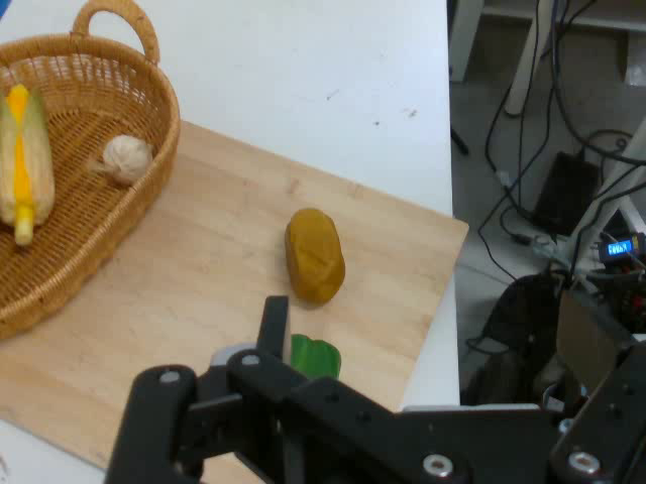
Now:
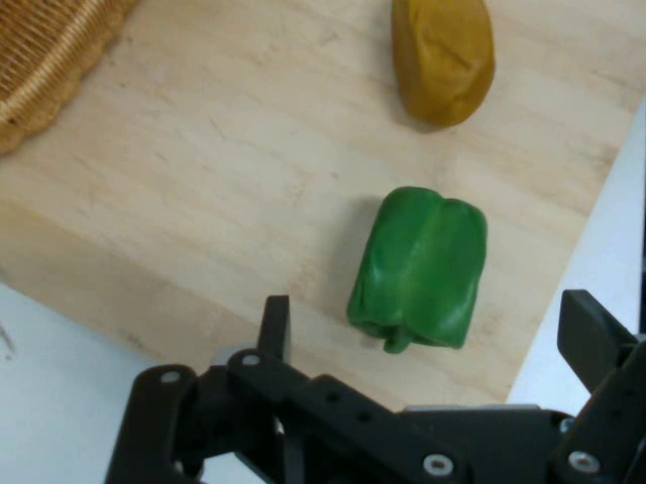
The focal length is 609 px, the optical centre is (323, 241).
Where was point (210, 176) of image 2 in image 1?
[164, 341]
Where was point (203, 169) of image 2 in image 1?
[159, 337]
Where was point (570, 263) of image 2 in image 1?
[407, 391]
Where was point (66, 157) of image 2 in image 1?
[65, 333]
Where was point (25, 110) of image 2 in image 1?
[50, 293]
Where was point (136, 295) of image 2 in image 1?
[105, 424]
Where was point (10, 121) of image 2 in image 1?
[40, 299]
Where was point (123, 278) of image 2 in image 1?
[96, 413]
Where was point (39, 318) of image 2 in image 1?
[32, 444]
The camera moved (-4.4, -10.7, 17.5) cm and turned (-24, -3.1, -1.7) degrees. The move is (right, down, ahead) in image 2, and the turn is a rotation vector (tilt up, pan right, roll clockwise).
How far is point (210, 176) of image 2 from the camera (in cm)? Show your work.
Same point in image 1: (164, 341)
Lens distortion: small
With the camera's turn undone = (164, 341) rotated by (24, 3.1, 1.7) degrees = (197, 77)
Shift in y = 77 - 176 = -99 px
Pixels from centre = 77 - 241 = -164 px
Depth = (focal length × move down - pixels from centre × move ahead) / shift = (609 × (-10.7) - (-164) × 17.5) / (-99) = (-6516.3 - (-2870)) / (-99) = -3646.3 / (-99) = 36.8 cm
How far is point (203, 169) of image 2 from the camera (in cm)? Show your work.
Same point in image 1: (159, 337)
Lens distortion: small
With the camera's turn undone = (159, 337) rotated by (24, 3.1, 1.7) degrees = (192, 73)
Shift in y = 73 - 169 = -96 px
Pixels from centre = 73 - 241 = -168 px
Depth = (focal length × move down - pixels from centre × move ahead) / shift = (609 × (-10.7) - (-168) × 17.5) / (-96) = (-6516.3 - (-2940)) / (-96) = -3576.3 / (-96) = 37.3 cm
